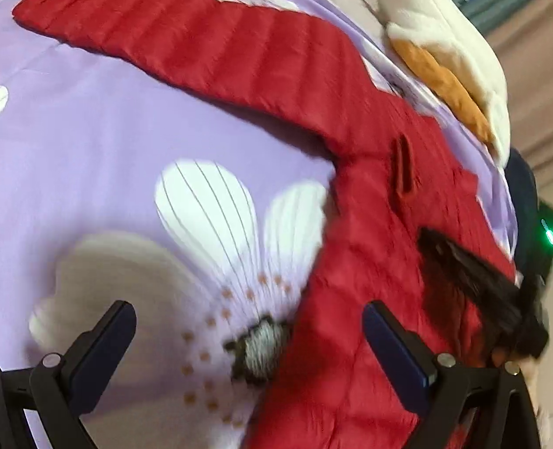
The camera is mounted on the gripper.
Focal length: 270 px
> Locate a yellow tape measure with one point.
not in the image
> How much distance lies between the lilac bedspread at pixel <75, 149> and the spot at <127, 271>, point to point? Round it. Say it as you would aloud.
eight centimetres
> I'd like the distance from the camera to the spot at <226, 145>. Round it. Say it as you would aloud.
eighteen centimetres
